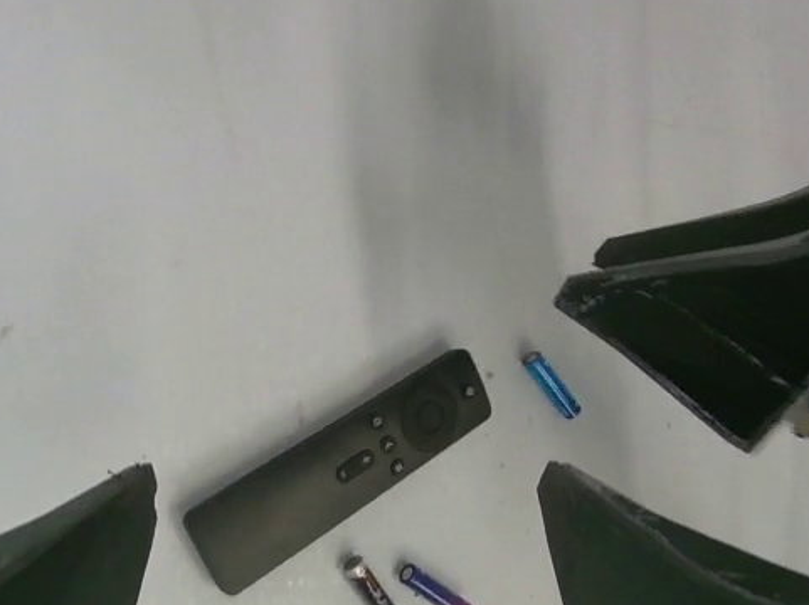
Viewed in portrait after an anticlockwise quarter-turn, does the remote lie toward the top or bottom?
bottom
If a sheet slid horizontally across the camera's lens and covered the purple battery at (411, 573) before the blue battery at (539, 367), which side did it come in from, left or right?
left
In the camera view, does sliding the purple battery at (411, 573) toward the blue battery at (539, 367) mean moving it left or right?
right
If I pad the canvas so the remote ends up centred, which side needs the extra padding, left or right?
left
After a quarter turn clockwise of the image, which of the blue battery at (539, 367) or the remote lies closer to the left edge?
the remote
